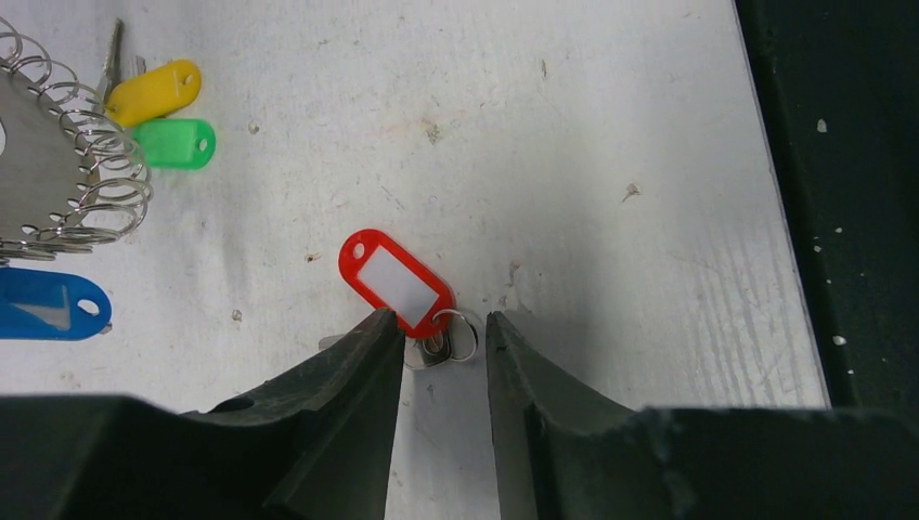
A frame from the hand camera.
Q1. Measured from the gripper's fingertips, which is closer: the green tag located at x=177, y=141 or the red tag located at x=390, y=278?
A1. red tag

Q2. If the yellow tag located at x=164, y=89 stays put, which way does the red tag located at x=390, y=278 go to reach it, right or left?
A2. left

Q3. To head to the red tag located at x=390, y=278, should the yellow tag located at x=164, y=89 move down or up in the image?
A3. down

Q4. With a forward move of 0.06 metres, do the fingertips end up short of where they'd be level with the yellow tag located at x=164, y=89?
A4. Yes.

